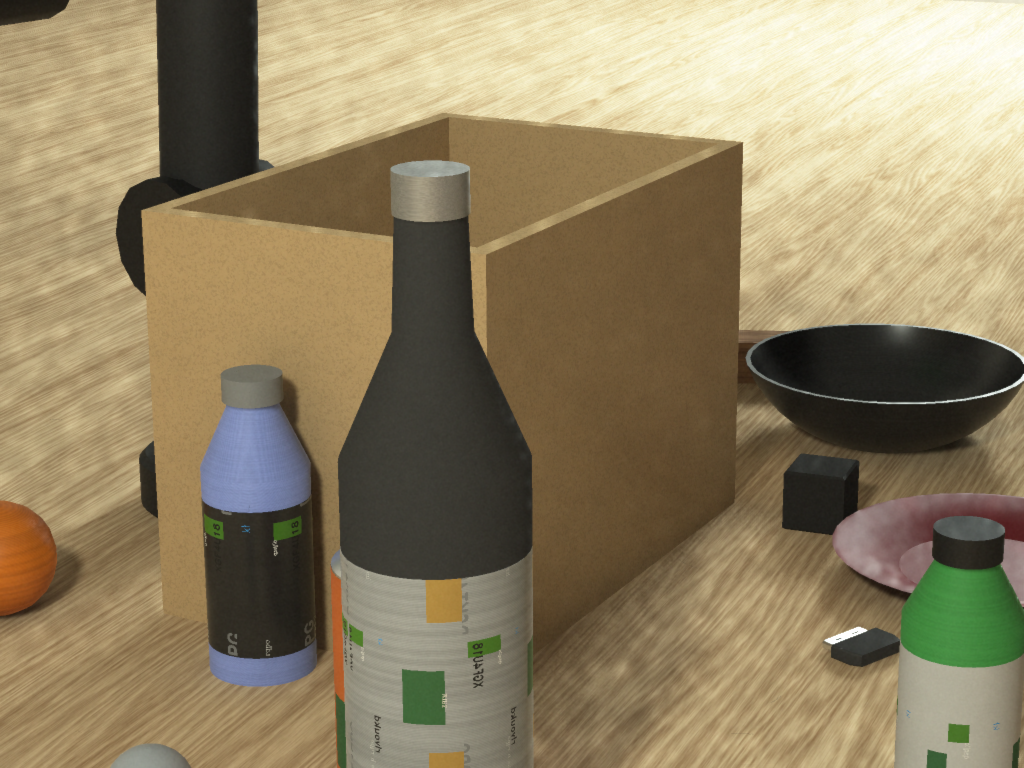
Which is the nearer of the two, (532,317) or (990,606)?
(990,606)

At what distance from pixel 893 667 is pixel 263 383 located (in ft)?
1.134

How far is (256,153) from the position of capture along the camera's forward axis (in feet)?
4.359

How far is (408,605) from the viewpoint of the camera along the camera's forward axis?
34.74 inches

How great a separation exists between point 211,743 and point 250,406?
0.161 m

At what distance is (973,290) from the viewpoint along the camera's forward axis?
185.8 centimetres

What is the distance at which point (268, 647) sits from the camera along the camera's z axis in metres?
1.138

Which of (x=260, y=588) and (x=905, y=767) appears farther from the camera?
(x=260, y=588)

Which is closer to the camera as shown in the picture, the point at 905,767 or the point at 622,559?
the point at 905,767

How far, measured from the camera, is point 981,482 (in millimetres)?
1422

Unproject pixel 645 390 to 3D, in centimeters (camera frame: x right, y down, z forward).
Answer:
(7.2, 0.4, 125.4)

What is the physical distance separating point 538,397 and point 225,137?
27.8cm

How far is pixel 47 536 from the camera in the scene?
4.015ft

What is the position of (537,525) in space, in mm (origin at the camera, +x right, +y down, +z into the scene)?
(13, 71, 1162)

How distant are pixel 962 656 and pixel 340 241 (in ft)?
1.172

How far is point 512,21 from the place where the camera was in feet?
10.772

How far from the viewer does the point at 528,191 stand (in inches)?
54.79
